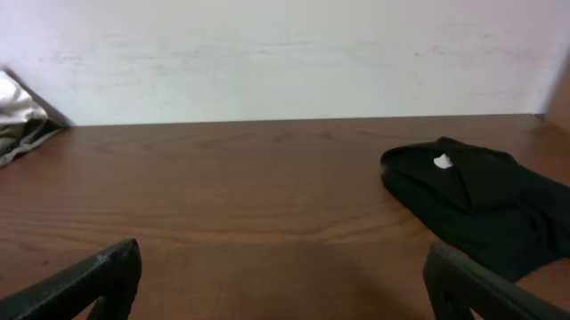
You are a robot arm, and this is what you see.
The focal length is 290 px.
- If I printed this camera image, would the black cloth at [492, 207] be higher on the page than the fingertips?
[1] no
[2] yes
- 2
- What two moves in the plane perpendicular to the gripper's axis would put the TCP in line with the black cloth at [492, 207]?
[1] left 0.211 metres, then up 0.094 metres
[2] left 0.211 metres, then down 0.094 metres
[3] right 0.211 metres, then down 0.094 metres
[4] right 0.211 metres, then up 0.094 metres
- 3
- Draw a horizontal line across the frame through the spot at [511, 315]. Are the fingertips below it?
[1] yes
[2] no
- 2
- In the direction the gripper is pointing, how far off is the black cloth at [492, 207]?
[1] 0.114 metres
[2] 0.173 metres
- 2
